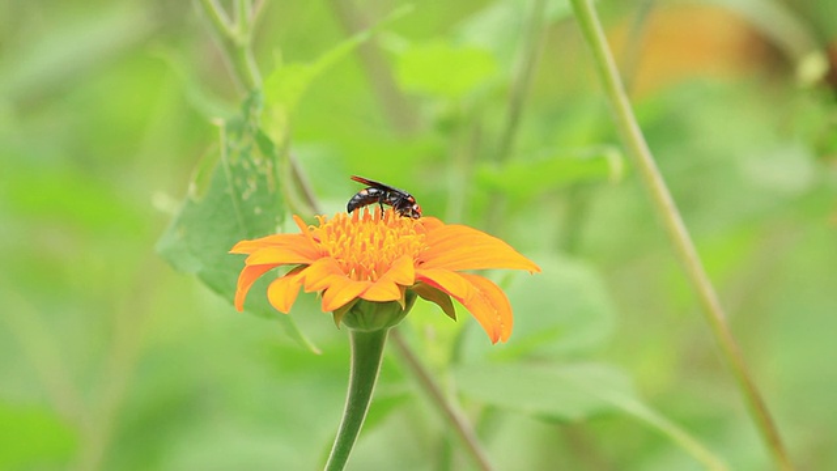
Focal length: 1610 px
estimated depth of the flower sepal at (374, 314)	32.7cm
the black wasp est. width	0.5cm
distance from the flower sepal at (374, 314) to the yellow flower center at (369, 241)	1.7cm
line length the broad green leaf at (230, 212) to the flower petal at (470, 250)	7.4cm
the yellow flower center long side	2.3cm
